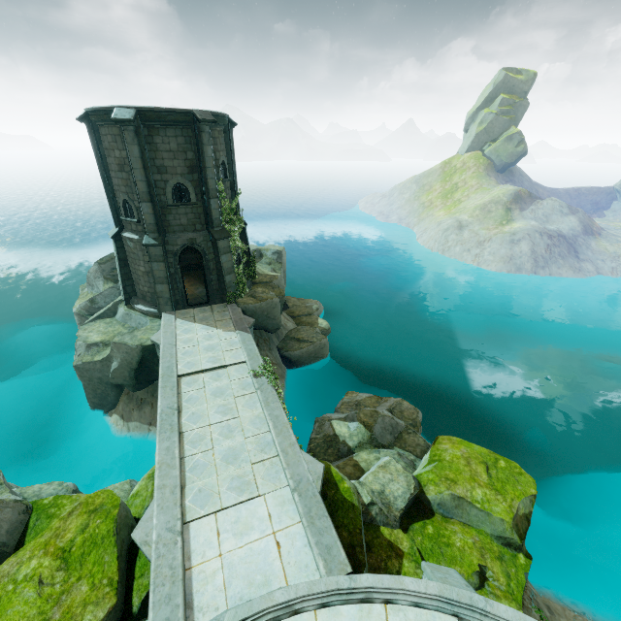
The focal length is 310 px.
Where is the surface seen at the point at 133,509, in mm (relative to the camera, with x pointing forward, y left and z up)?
(9672, 5516, -6211)

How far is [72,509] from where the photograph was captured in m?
8.27

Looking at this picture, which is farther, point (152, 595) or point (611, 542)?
point (611, 542)

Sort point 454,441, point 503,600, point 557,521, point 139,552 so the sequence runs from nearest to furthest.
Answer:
point 139,552
point 503,600
point 454,441
point 557,521

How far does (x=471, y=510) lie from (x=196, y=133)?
1918cm

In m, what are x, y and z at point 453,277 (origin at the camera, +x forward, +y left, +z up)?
(40.44, -18.64, 4.36)

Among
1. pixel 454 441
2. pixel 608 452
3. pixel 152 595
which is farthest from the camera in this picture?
pixel 608 452

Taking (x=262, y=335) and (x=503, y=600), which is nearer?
(x=503, y=600)

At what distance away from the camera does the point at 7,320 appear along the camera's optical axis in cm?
4456

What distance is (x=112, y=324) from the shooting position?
60.9 feet

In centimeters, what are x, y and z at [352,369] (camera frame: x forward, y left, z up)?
(3281, -446, -620)

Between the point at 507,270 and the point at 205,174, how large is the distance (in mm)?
36671

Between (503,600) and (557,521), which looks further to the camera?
(557,521)

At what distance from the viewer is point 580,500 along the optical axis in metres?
15.9

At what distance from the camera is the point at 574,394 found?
2806cm

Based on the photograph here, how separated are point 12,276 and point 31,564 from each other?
75.3 metres

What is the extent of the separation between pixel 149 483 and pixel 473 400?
26706 mm

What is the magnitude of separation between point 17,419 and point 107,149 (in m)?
18.3

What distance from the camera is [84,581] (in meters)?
7.19

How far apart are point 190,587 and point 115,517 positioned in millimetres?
2787

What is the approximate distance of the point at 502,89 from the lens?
56625 mm

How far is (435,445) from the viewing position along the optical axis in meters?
12.7

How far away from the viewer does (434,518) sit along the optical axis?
35.0 ft
